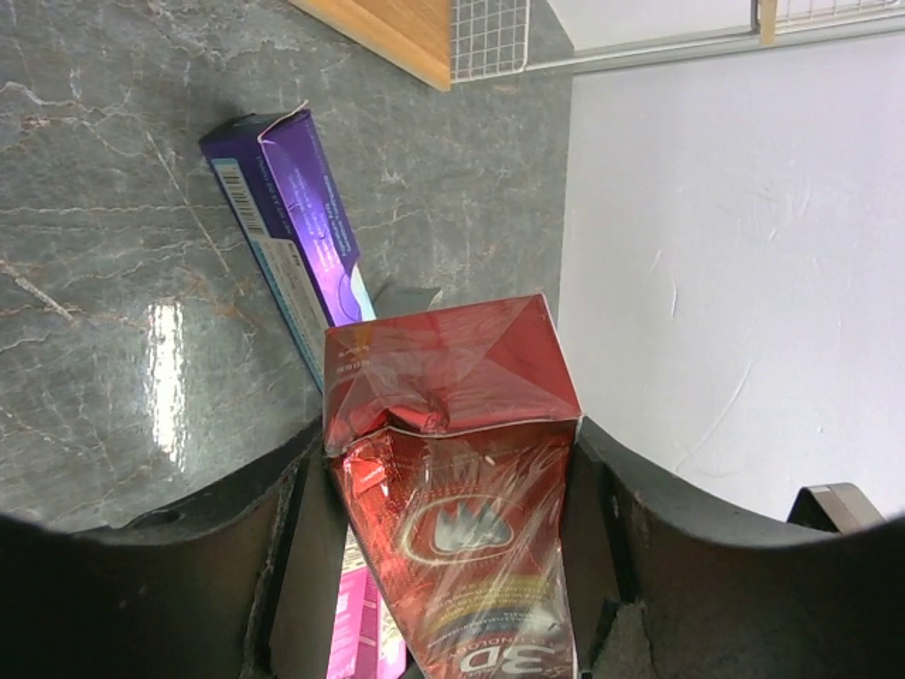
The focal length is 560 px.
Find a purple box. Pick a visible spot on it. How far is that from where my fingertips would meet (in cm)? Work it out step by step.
Where the fingertips would meet: pixel (454, 410), depth ≈ 14.9 cm
Purple box: pixel (269, 163), depth ≈ 25.9 cm
Forward = object depth - fingertip depth = 25.9 - 14.9 = 11.0 cm
Right of the fingertips ≈ -8.8 cm
Down from the fingertips ≈ -10.2 cm
Distance = √(forward² + right² + down²) = √(11.0² + (-8.8)² + (-10.2)²) = 17.4 cm
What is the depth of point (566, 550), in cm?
12.2
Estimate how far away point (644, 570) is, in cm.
7.0
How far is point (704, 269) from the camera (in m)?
0.80
